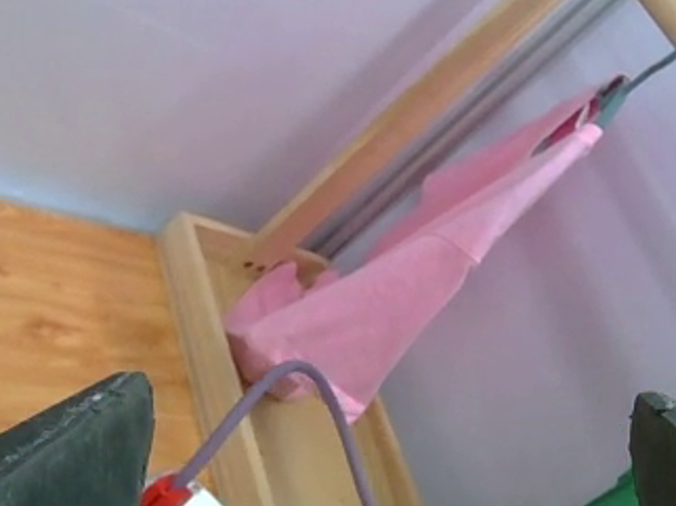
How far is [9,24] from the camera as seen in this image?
71.0 centimetres

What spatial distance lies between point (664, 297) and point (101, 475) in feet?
2.46

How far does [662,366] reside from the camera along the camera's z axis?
0.77 metres

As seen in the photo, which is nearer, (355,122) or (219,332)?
(219,332)

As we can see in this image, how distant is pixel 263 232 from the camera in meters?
0.99

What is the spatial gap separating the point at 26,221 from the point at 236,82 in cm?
25.1

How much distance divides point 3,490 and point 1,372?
659 millimetres

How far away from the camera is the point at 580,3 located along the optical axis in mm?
876

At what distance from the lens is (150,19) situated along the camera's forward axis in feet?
2.48

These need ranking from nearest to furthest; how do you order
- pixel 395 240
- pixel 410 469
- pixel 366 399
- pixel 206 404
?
pixel 366 399, pixel 395 240, pixel 206 404, pixel 410 469

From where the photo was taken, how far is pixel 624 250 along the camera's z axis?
820 mm

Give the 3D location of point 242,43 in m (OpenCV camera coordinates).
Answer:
(-0.091, -0.202, 0.815)

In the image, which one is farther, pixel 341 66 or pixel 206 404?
pixel 341 66

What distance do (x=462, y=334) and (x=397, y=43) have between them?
0.33 meters

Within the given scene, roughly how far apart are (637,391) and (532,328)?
0.443 ft

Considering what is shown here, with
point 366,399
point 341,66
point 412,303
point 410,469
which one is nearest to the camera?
point 412,303

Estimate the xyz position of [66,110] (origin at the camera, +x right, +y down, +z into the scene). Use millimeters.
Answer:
(-256, -134, 802)

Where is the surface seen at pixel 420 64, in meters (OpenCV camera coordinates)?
(0.094, -0.211, 0.931)

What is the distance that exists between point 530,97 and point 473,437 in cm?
38.9

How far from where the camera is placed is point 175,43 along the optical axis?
78.6 centimetres

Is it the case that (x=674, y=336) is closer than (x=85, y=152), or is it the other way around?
(x=674, y=336)

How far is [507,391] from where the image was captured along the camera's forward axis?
88.5cm

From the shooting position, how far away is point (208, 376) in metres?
0.83
